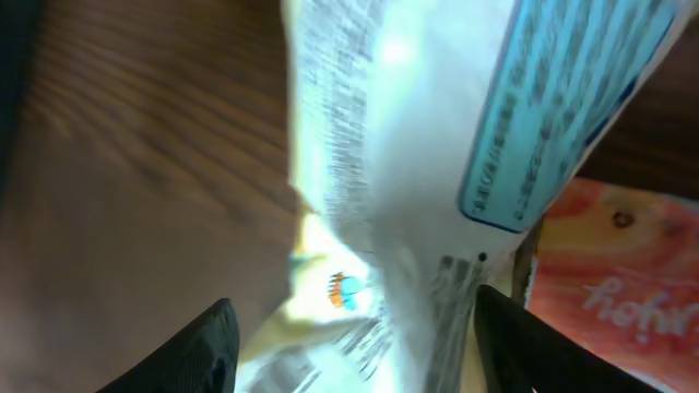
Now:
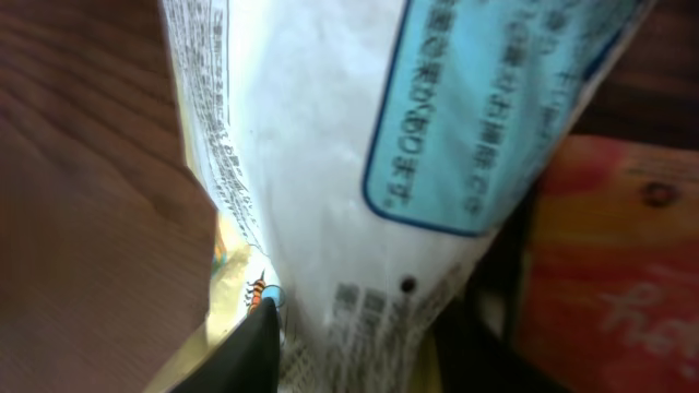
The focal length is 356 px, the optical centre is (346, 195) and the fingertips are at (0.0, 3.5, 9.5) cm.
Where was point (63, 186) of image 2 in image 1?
[148, 192]
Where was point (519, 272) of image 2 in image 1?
[529, 270]
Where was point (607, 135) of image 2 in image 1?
[594, 179]
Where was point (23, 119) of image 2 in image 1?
[117, 135]
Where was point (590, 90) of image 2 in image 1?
[588, 150]
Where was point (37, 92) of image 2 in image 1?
[133, 114]
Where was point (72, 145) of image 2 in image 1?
[160, 159]
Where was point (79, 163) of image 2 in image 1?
[164, 174]
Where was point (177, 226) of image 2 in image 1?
[251, 231]
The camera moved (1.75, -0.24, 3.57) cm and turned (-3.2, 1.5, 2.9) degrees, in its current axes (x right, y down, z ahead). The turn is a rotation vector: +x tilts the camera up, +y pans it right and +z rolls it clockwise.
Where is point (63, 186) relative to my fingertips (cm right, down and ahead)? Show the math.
Match in image 1: (148, 192)
Lens distortion: small
Without the rotation = (148, 192) rotated by (3.2, -1.5, -2.9) degrees = (135, 182)
Disparity in x = 135 - 63 = 72 px
Pixels from centre = 135 - 346 = -211 px
Depth = (focal length × move right - pixels from centre × move ahead) / disparity = (356 × 1.75 - (-211) × 3.57) / 72 = (623 - (-753.27)) / 72 = 1376.27 / 72 = 19.1 cm
Right of the camera ≈ -15.4 cm
Down from the camera ≈ -0.5 cm
From the fingertips = (right, down, depth) - fingertips = (-15.4, -0.5, 19.1) - (0.0, 3.5, 9.5) = (-15.4, -4.0, 9.6) cm
Between the fingers? no
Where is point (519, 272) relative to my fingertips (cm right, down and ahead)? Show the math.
Match in image 1: (529, 270)
Lens distortion: small
Without the rotation = (529, 270) rotated by (3.2, -1.5, -2.9) degrees = (519, 240)
Disparity in y = 240 - 272 = -32 px
Pixels from centre = 240 - 195 = 45 px
Depth = (focal length × move down - pixels from centre × move ahead) / disparity = (356 × (-0.24) - 45 × 3.57) / (-32) = (-85.44 - 160.65) / (-32) = -246.09 / (-32) = 7.7 cm
Right of the camera = (x - centre x) × depth / focal length = (519 - 346) × 7.7 / 356 = 3.7 cm
Down from the camera = (y - centre y) × depth / focal length = (272 - 195) × 7.7 / 356 = 1.7 cm
From the fingertips = (right, down, depth) - fingertips = (3.7, 1.7, 7.7) - (0.0, 3.5, 9.5) = (3.7, -1.8, -1.8) cm
Between the fingers? no
